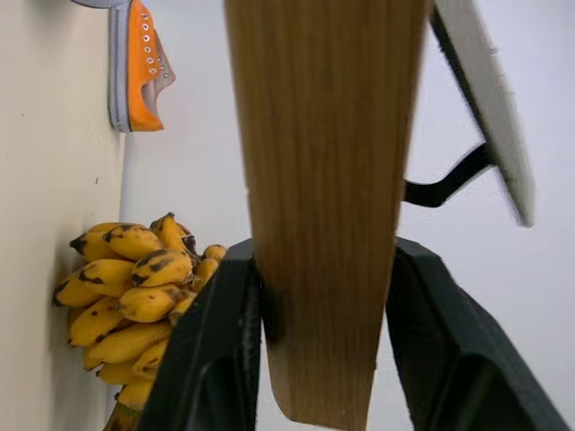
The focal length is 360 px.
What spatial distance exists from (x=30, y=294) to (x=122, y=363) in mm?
106

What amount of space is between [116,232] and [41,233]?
67mm

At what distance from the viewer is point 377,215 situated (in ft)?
0.204

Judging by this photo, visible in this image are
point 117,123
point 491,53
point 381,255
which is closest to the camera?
point 381,255

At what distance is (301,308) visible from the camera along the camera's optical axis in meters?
0.076

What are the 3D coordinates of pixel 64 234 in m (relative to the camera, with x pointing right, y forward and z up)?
(-0.234, 0.372, -0.021)

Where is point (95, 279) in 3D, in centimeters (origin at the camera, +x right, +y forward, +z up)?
(-17.3, 32.3, -6.0)

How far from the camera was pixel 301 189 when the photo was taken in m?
0.062

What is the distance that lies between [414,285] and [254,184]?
0.124 ft

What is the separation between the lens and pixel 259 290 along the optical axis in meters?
0.076

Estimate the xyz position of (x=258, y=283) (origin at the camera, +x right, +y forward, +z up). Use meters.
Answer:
(-0.006, 0.076, -0.015)

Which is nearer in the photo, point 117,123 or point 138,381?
point 138,381

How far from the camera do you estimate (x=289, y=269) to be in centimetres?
7.1

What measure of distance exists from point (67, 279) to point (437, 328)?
14.67 inches

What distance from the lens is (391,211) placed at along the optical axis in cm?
6.2

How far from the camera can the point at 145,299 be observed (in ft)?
1.044

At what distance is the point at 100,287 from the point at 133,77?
1.071 ft

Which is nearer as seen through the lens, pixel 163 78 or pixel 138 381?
pixel 138 381

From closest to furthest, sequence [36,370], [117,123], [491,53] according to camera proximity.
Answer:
[491,53] → [36,370] → [117,123]

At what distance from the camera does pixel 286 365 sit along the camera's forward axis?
8.9cm

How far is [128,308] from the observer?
12.35 inches

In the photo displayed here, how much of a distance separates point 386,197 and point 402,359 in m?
0.039
